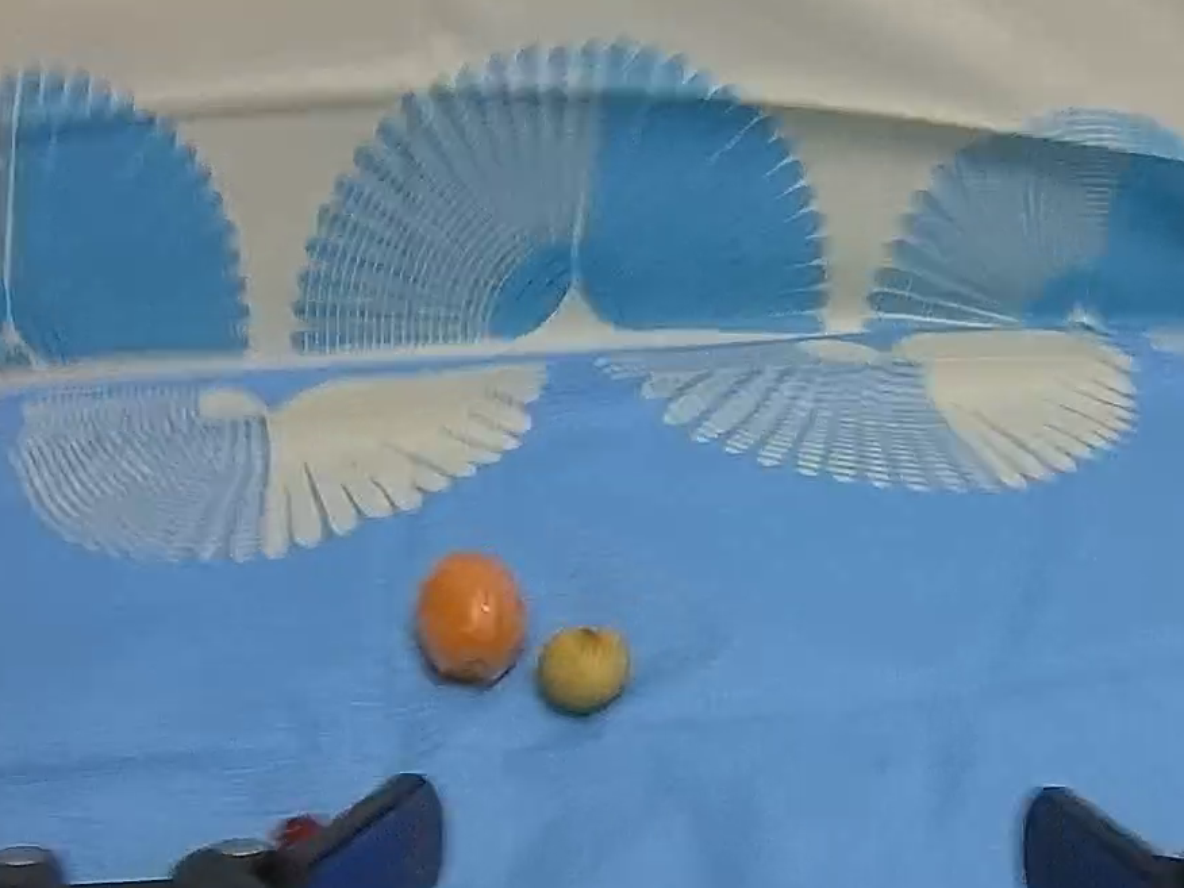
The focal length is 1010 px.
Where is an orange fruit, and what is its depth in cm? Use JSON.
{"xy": [466, 618], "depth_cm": 29.9}
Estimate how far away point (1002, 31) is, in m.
0.486
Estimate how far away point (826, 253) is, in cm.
52.0
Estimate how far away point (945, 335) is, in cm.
52.1
